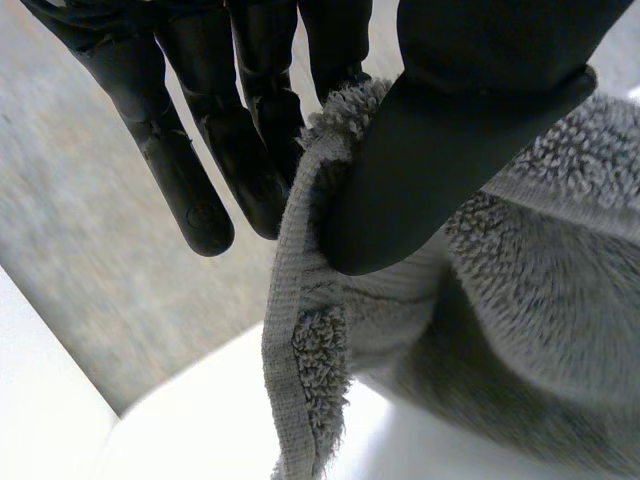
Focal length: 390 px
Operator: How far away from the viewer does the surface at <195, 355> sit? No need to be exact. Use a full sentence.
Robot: The surface at <195, 355> sits 0.67 metres from the camera.
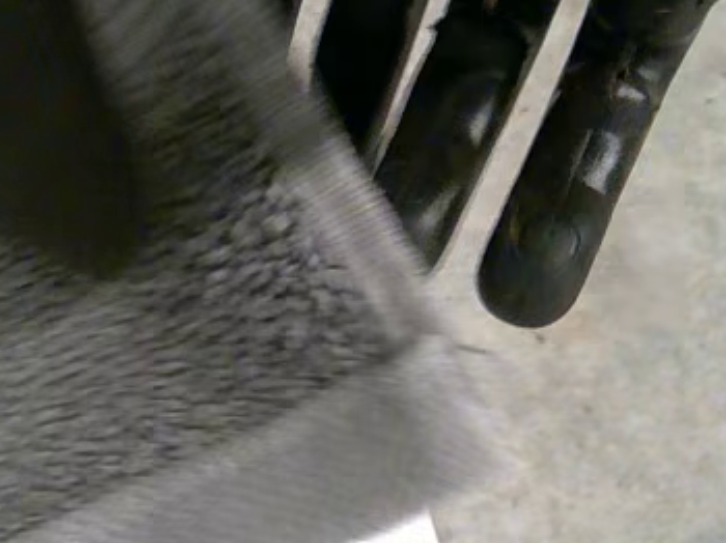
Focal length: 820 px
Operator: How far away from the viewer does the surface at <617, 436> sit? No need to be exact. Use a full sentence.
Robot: The surface at <617, 436> sits 0.54 metres from the camera.
